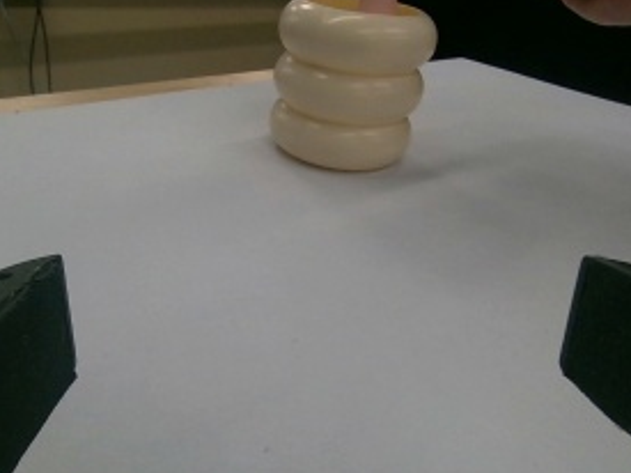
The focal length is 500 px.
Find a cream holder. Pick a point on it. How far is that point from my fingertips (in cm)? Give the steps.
Where the fingertips would meet: pixel (309, 292), depth ≈ 11.2 cm
Cream holder: pixel (347, 72), depth ≈ 30.4 cm
Forward = object depth - fingertip depth = 30.4 - 11.2 = 19.2 cm
Right of the fingertips ≈ 4.2 cm
Down from the fingertips ≈ -12.4 cm
Straight-line distance = √(forward² + right² + down²) = √(19.2² + 4.2² + (-12.4)²) = 23.2 cm
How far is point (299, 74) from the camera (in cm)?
31.8
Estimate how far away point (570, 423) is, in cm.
17.7
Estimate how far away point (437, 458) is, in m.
0.16
